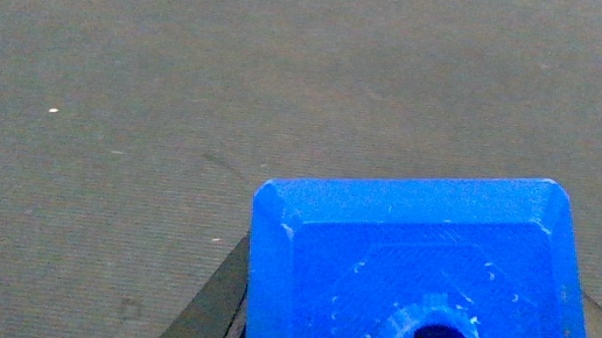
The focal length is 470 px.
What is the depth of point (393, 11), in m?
0.416
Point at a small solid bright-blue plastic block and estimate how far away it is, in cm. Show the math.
Position in the image: (389, 282)
Edge pixels: (249, 282), (579, 282)
Span in the image = 579 - 249 = 330 px
True span ≈ 4.7 cm
Distance from the camera = focal length × true span / span in the image = 470 × 4.7 / 330 = 6.7 cm
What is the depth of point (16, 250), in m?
0.275
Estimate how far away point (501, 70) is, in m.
0.375
